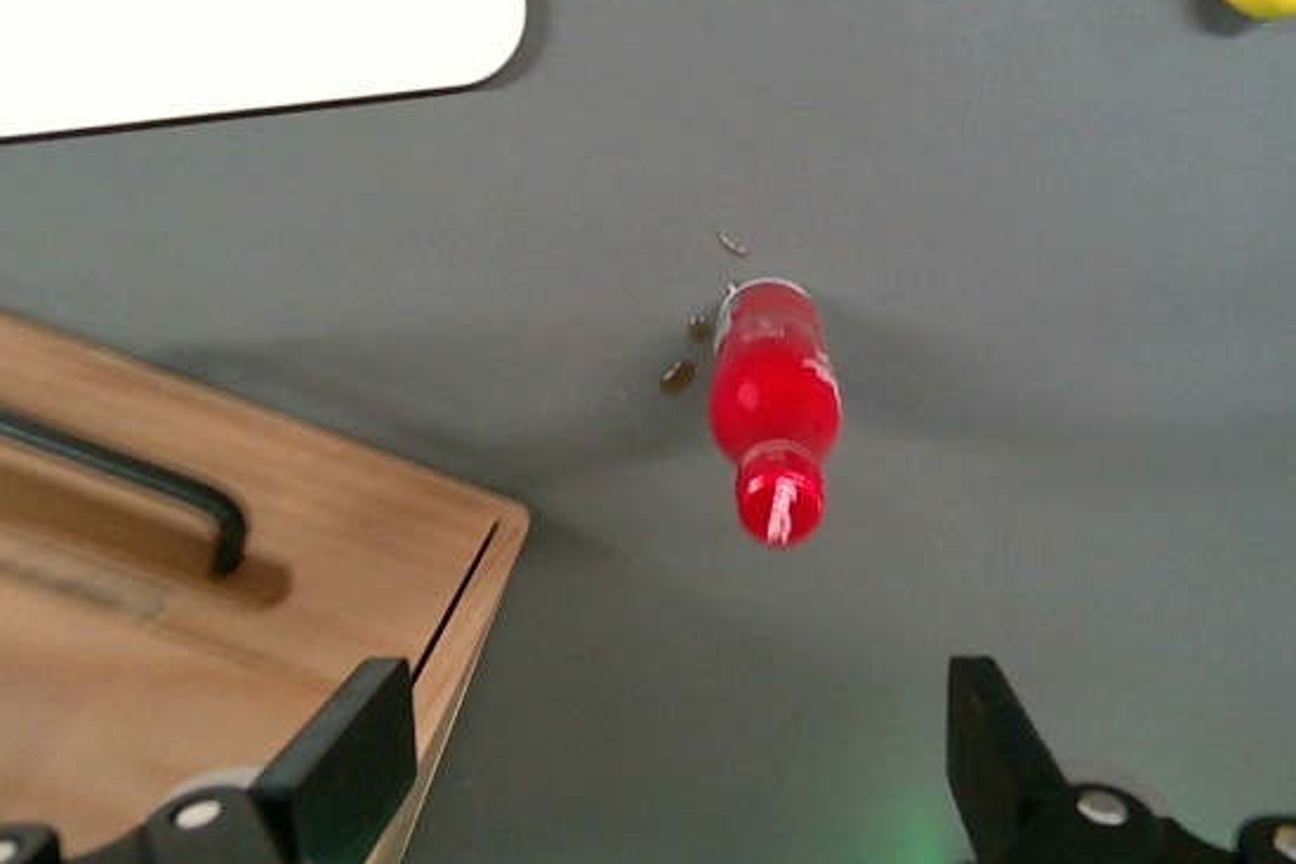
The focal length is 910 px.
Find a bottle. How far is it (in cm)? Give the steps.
Location: (776, 399)
Edges: (710, 414), (840, 414)
Size in pixels = 840 − 710 = 130 px
Real size ≈ 4.8 cm
Depth = focal length × real size ÷ size in pixels = 910 × 4.8 ÷ 130 = 33.6 cm
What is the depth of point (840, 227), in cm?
43.5
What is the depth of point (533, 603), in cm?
50.8
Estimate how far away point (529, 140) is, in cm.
42.0
